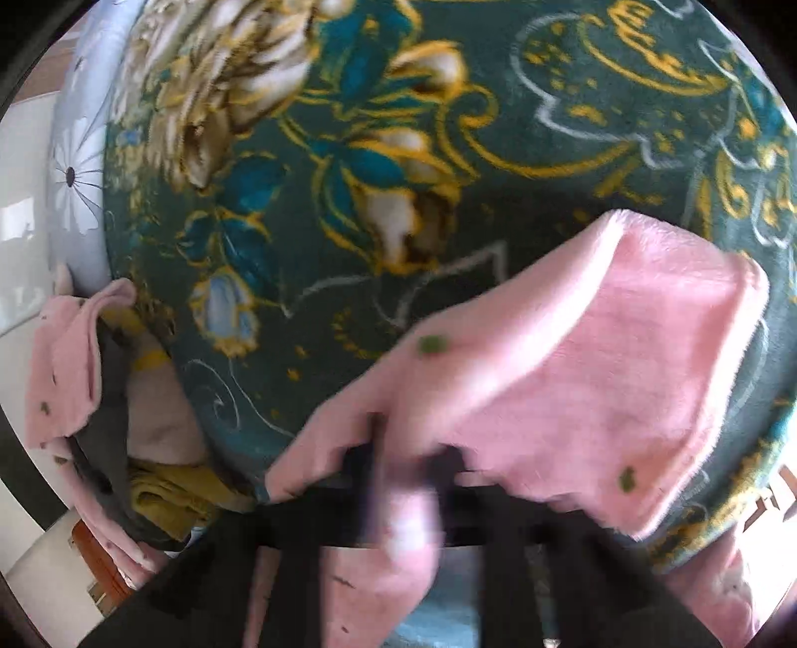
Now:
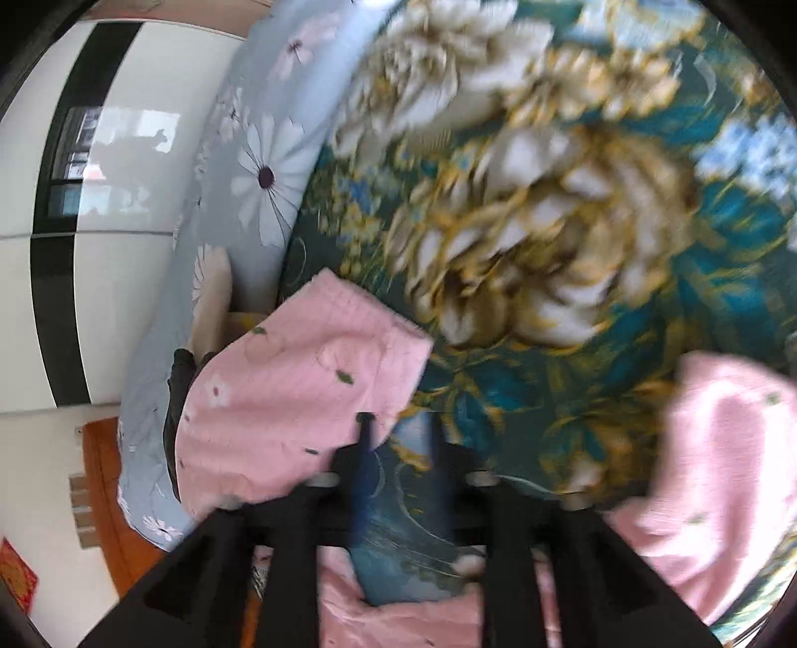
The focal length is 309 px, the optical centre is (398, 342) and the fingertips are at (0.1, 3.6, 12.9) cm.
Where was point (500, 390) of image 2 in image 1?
[250, 192]
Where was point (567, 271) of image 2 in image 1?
[266, 42]
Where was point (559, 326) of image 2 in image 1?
[273, 85]
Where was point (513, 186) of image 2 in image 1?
[219, 32]
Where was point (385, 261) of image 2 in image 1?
[150, 168]
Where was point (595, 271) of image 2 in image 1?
[291, 24]
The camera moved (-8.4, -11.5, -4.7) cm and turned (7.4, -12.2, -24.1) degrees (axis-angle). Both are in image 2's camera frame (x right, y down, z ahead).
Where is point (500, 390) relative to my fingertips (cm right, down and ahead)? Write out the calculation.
Match in image 1: (250, 192)
Lens distortion: too large to triangulate
Estimated depth ≈ 20.4 cm
Right of the camera ≈ 7.1 cm
Down from the camera ≈ 3.3 cm
Offset = (right, down, depth) - fingertips = (7.1, 3.3, 20.4) - (0.1, 3.6, 12.9) = (7.0, -0.3, 7.5) cm
Between the fingers? no
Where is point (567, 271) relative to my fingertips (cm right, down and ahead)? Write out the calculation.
Match in image 1: (266, 42)
Lens distortion: too large to triangulate
Estimated depth ≈ 16.8 cm
Right of the camera ≈ 10.6 cm
Down from the camera ≈ -4.4 cm
Offset = (right, down, depth) - fingertips = (10.6, -4.4, 16.8) - (0.1, 3.6, 12.9) = (10.5, -8.0, 3.9) cm
Between the fingers? no
